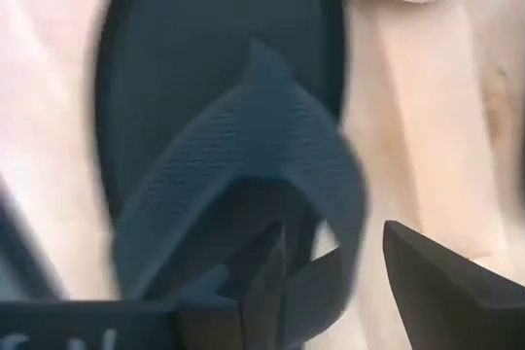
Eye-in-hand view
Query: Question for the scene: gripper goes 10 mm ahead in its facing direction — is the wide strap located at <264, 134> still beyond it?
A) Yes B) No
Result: A) Yes
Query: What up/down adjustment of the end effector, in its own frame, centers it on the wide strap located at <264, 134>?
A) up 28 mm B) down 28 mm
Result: A) up 28 mm
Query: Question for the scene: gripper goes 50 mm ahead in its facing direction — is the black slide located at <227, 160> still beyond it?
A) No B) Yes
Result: A) No
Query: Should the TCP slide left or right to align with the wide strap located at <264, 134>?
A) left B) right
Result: A) left
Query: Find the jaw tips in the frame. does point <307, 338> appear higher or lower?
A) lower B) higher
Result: A) lower
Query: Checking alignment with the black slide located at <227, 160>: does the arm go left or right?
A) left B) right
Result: A) left
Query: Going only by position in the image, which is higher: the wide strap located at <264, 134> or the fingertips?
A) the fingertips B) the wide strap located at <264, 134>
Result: B) the wide strap located at <264, 134>
